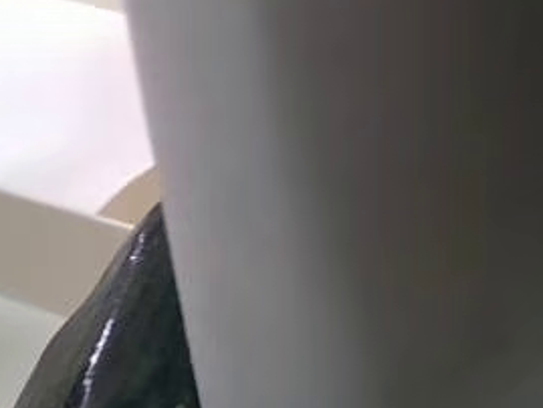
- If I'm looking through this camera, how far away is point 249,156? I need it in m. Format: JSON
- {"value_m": 0.054}
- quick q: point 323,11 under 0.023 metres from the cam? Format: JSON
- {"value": false}
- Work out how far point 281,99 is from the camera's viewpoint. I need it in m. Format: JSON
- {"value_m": 0.050}
